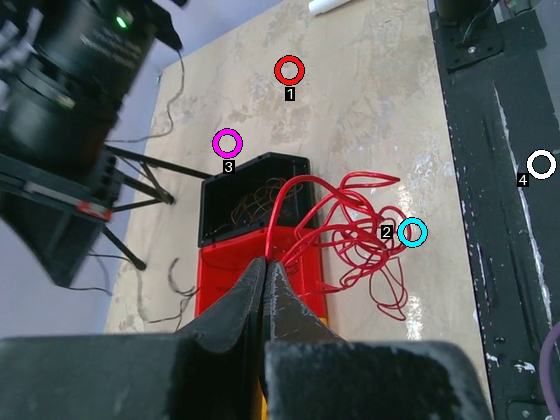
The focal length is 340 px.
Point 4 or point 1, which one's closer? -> Pretty sure it's point 4.
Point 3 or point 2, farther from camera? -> Point 3 is further away.
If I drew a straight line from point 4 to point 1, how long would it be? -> It comes to 0.468 m.
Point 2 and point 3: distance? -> ~0.423 m
